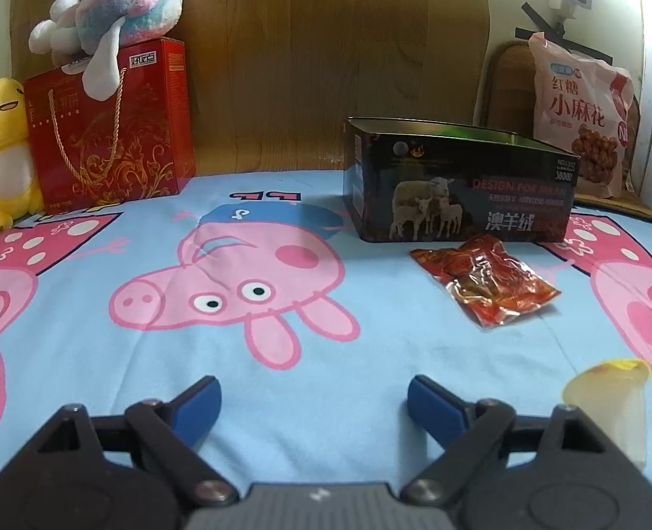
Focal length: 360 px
Prompt: Camera-wise, pixel (349, 54) or pixel (43, 317), which is closer?
Response: Pixel (43, 317).

Prompt: How far off is pixel (492, 196) from whoever took this picture?
Response: Around 25.7 centimetres.

Prompt: What depth does the camera see pixel (18, 315) at?
Response: Around 18.7 centimetres.

Prompt: Estimate the real-world distance between pixel (18, 315) and pixel (349, 54).
Response: Around 46.1 centimetres.

Prompt: Am I right that pixel (280, 190) is closer to the camera than pixel (34, 260), or not?
Response: No.

